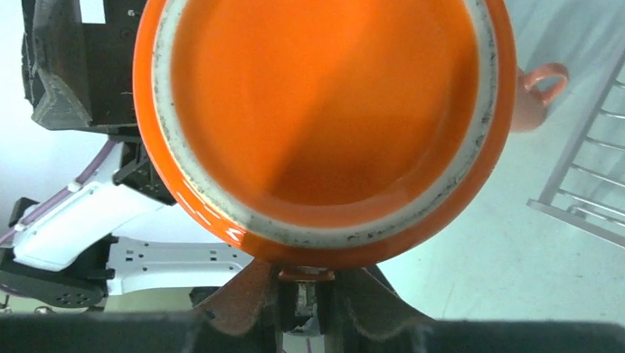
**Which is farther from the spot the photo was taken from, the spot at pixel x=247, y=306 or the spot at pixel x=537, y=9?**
the spot at pixel x=537, y=9

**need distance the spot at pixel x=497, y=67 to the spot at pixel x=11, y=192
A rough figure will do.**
0.84 m

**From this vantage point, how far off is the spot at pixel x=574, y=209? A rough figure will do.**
0.36 m

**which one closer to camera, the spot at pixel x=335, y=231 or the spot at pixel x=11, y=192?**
the spot at pixel x=335, y=231

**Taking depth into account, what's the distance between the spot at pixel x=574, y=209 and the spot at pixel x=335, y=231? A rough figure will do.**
0.37 m

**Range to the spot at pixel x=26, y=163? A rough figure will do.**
0.67 m

